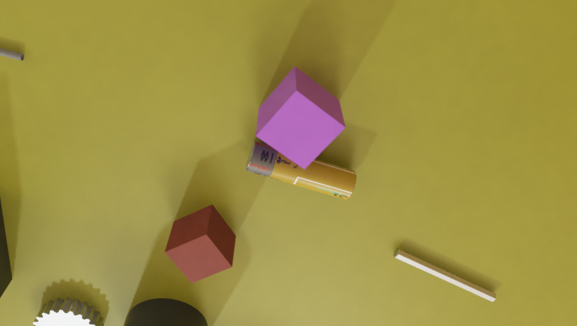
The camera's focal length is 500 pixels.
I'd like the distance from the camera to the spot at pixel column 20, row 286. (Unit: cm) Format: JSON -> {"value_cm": 28}
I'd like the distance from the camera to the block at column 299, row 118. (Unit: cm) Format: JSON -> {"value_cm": 20}
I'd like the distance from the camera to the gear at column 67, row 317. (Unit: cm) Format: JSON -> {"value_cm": 28}
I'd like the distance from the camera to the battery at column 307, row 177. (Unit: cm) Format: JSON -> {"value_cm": 22}
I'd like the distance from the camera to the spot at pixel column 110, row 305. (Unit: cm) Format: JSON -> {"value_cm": 29}
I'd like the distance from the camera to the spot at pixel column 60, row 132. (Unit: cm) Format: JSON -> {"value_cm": 23}
